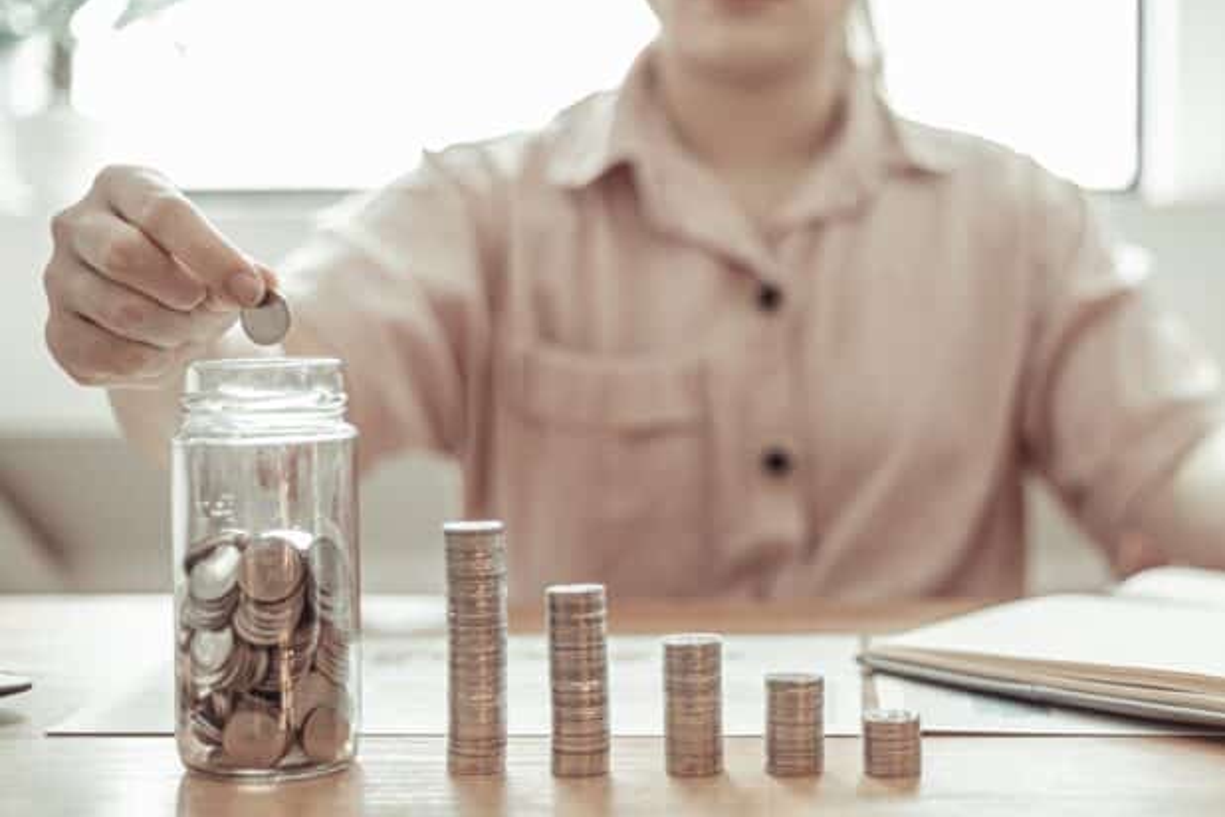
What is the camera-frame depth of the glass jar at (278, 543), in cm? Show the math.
Edge pixels: (267, 358), (265, 776)
Real span across the view ≈ 15.6 cm
Span in the image = √((267 − 265)² + (776 − 358)²) = 418 px
Focal length ≈ 3190 px
Distance from the camera = focal length × real span / span in the image = 3190 × 15.6 / 418 = 119.1 cm
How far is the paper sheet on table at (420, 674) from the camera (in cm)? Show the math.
Edge pixels: (106, 679), (860, 674)
Real span across the view ≈ 32.0 cm
Span in the image = √((860 − 106)² + (679 − 674)²) = 754 px
Distance from the camera = focal length × real span / span in the image = 3190 × 32.0 / 754 = 135.4 cm
